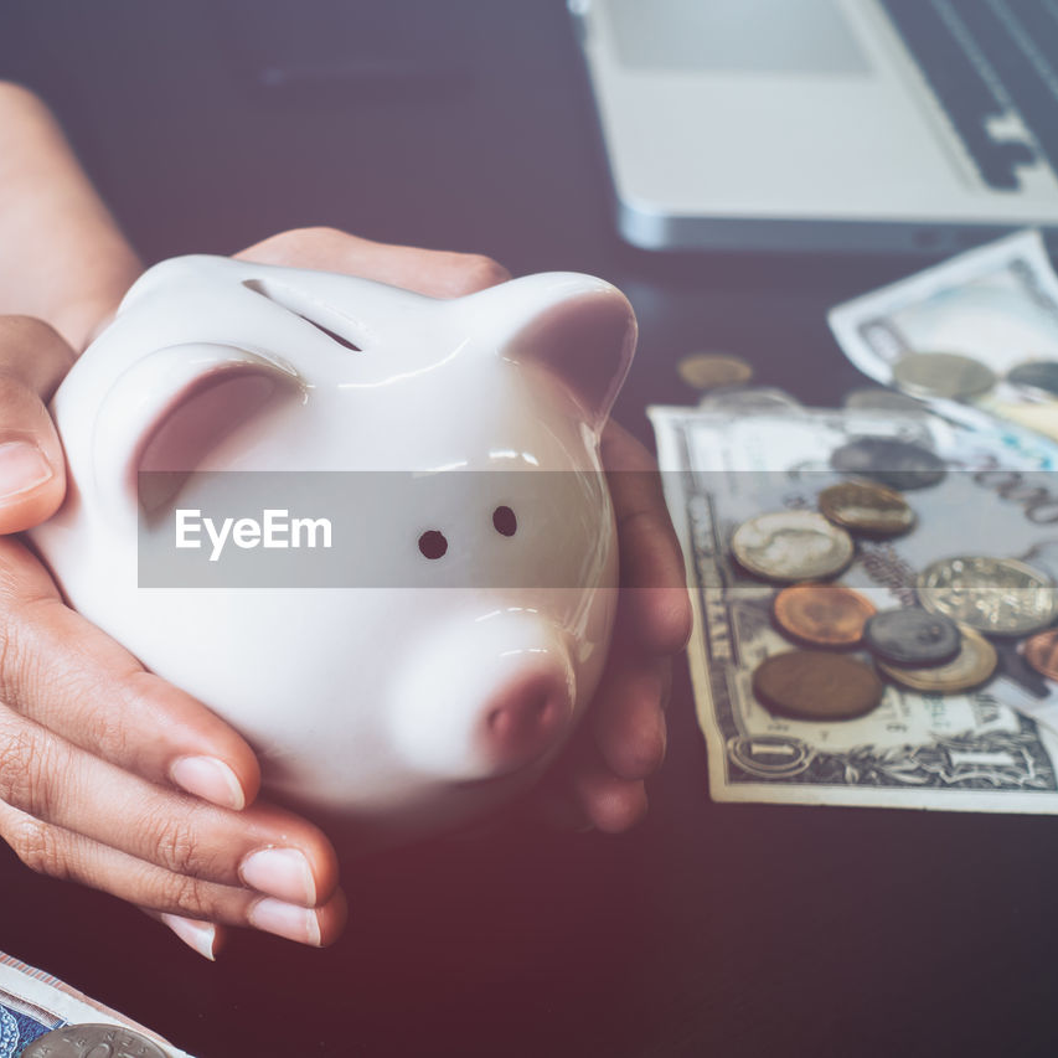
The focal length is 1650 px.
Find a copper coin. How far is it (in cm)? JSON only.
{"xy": [816, 685], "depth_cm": 34.5}
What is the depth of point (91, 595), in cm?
26.5
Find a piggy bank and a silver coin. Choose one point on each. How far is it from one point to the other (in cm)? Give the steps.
Piggy bank: at (396, 499), depth ~ 25.2 cm
Silver coin: at (96, 1044), depth ~ 26.2 cm
Offset across the image ~ 9.9 cm
Depth offset = 26.2 - 25.2 = 1.0 cm
Distance = sqrt(offset across the image**2 + depth offset**2) = sqrt(9.9**2 + 1.0**2) = 10.0 cm
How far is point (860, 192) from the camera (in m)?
0.477
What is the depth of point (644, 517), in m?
0.311
